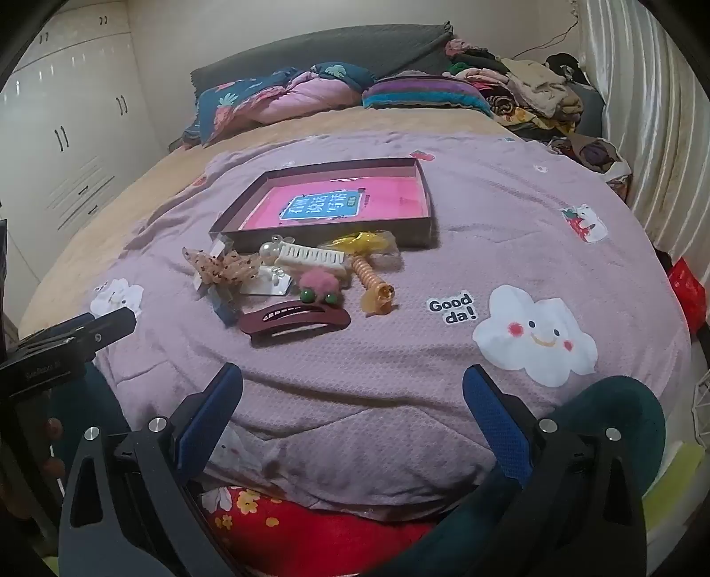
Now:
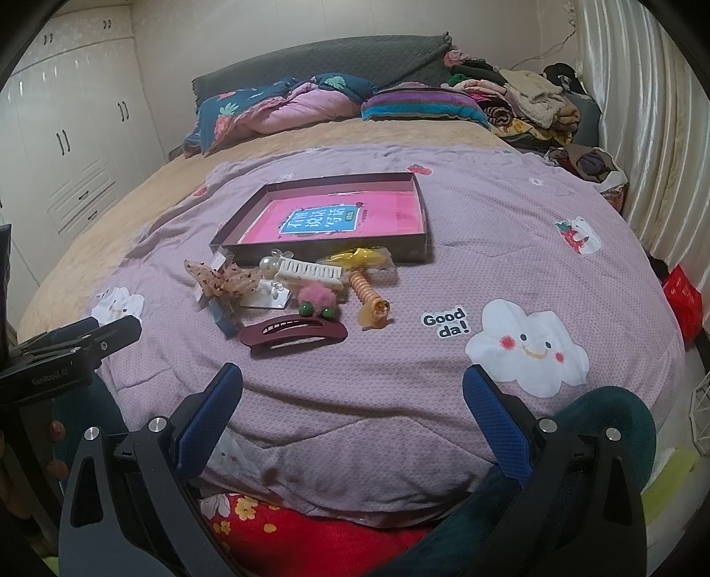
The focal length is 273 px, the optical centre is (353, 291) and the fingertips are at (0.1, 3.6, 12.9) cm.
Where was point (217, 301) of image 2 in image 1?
[216, 288]
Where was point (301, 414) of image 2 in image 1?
[302, 405]
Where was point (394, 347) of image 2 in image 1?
[398, 333]
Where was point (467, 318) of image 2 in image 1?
[474, 304]
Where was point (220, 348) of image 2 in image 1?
[219, 337]
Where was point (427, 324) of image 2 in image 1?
[433, 310]
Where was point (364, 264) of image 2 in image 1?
[367, 249]
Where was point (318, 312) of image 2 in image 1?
[320, 298]
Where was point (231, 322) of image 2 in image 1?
[230, 309]
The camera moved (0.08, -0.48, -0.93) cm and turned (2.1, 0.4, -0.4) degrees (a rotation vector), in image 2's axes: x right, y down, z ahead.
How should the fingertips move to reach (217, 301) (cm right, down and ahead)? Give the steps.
In image 1: (216, 288)
Lens distortion: small
Corrected for the turn = (216, 288) rotated by (-2.1, -0.4, 0.4) degrees = (214, 297)
Disparity in y = 297 - 301 = -4 px, too small to triangulate
Estimated depth ≈ 28.7 cm
Right of the camera ≈ -15.6 cm
Down from the camera ≈ 1.1 cm
From the fingertips = (right, down, depth) - fingertips = (-15.6, 1.1, 28.7) - (0.1, 3.6, 12.9) = (-15.7, -2.5, 15.8) cm
Between the fingers? no
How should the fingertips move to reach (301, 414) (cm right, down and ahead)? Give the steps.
In image 1: (302, 405)
Lens distortion: small
Corrected for the turn = (302, 405) rotated by (-2.1, -0.4, 0.4) degrees = (298, 417)
Disparity in x = 298 - 301 = -3 px, too small to triangulate
Estimated depth ≈ 22.8 cm
Right of the camera ≈ -4.8 cm
Down from the camera ≈ 11.2 cm
From the fingertips = (right, down, depth) - fingertips = (-4.8, 11.2, 22.8) - (0.1, 3.6, 12.9) = (-4.9, 7.6, 9.9) cm
Between the fingers? no
